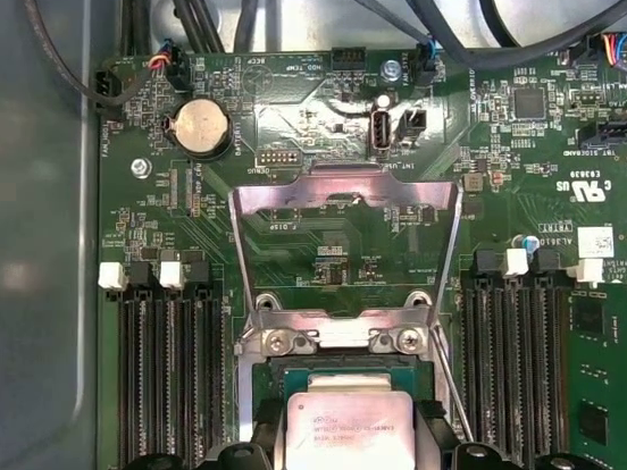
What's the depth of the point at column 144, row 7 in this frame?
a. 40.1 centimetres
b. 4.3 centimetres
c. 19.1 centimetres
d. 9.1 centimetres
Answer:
c
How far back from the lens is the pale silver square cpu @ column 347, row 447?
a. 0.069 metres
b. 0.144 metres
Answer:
b
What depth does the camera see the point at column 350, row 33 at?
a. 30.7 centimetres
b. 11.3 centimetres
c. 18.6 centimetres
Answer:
c
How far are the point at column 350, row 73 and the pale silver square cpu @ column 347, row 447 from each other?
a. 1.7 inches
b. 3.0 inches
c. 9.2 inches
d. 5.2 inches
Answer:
d
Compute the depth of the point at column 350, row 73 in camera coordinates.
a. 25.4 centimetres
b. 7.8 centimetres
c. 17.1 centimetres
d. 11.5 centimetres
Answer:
c
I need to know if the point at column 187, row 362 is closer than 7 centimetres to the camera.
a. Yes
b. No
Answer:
b
